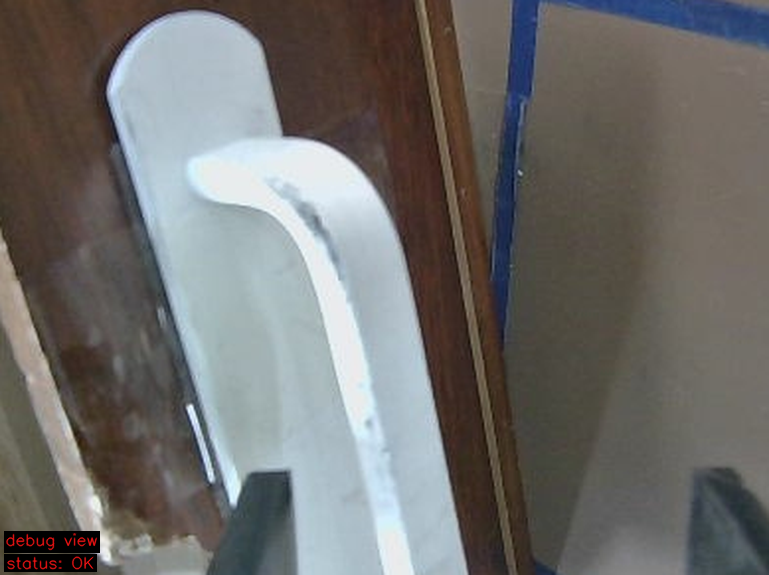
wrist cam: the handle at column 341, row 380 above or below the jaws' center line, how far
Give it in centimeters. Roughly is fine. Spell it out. up: three centimetres
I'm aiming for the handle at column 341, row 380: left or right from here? left
